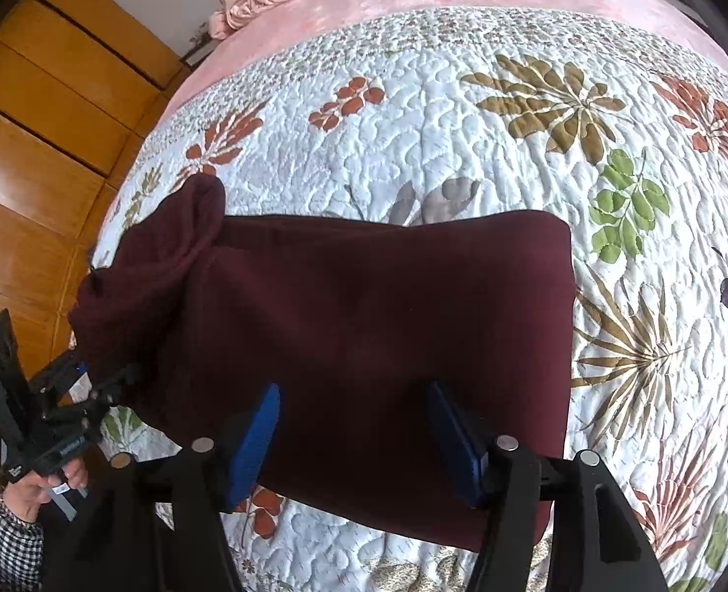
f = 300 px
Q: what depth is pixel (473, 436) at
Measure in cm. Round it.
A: I'd estimate 8 cm.
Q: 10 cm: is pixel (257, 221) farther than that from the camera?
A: yes
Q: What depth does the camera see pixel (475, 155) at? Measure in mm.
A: It's roughly 180 mm from the lens.
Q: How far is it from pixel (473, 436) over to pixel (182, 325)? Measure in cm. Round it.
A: Straight line: 18 cm.
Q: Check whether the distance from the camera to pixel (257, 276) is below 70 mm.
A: no
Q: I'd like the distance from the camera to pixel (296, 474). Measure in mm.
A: Looks like 133 mm.
